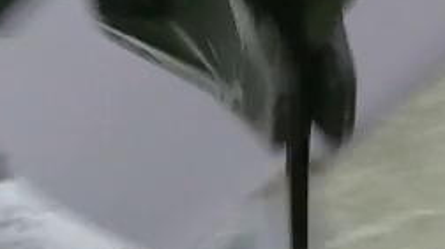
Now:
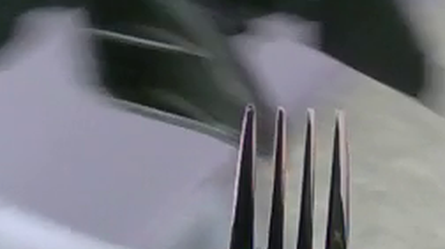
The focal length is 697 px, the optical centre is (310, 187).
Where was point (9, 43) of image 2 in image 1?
moved
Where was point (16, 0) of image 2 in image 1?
moved
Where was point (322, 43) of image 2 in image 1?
moved
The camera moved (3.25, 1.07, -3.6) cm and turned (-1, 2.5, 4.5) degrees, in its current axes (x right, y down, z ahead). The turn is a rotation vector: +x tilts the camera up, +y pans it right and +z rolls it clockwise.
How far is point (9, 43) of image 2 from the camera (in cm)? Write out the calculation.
In image 1: it moved, so can't triangulate
Depth ≈ 33.2 cm
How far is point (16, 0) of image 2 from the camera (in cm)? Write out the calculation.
In image 1: it moved, so can't triangulate
Depth ≈ 31.4 cm
